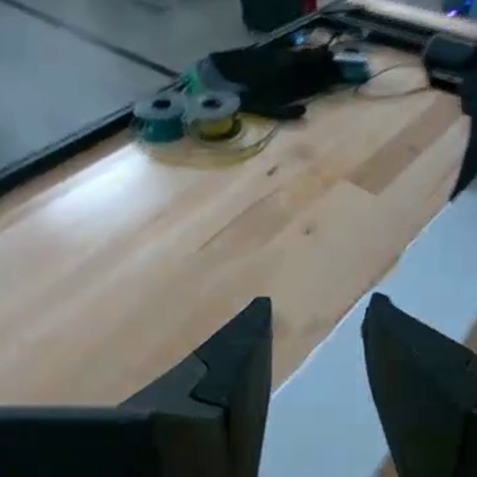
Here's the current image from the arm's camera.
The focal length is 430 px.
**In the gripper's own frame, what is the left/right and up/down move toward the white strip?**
0.010 m right and 0.077 m down.

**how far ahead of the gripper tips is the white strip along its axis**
0.036 m.

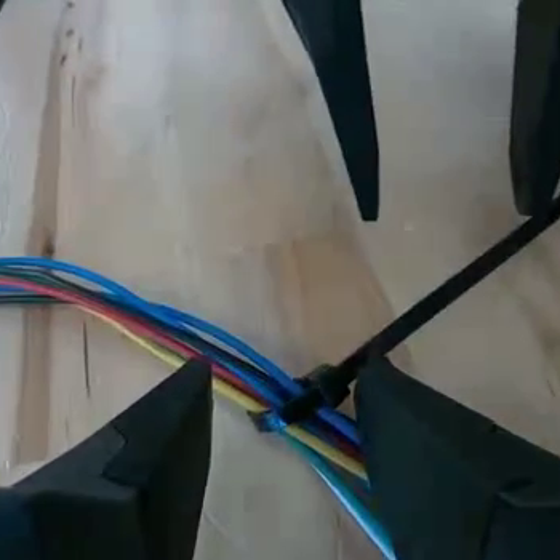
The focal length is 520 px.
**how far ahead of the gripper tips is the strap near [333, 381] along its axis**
0.009 m.

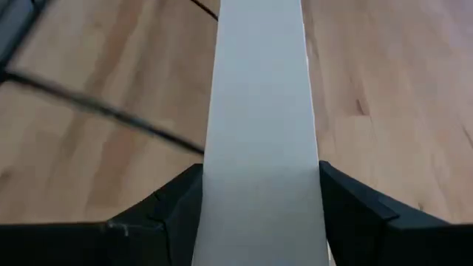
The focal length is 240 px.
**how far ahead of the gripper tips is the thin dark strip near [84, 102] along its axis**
0.149 m.

